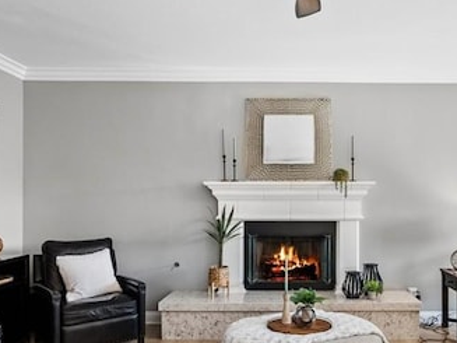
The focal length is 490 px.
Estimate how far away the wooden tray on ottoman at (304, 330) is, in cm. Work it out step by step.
Opposite edges: (267, 326), (331, 326)
True span ≈ 41.7 cm
Span in pixels = 331 - 267 = 64 px
Distance from the camera = focal length · true span / span in pixels = 490 · 41.7 / 64 = 319.3 cm
